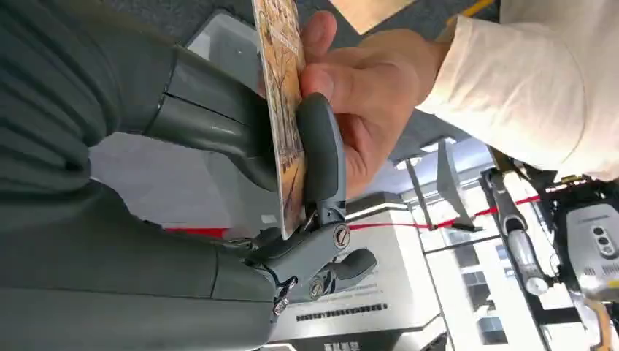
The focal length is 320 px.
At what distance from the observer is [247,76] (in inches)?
49.71
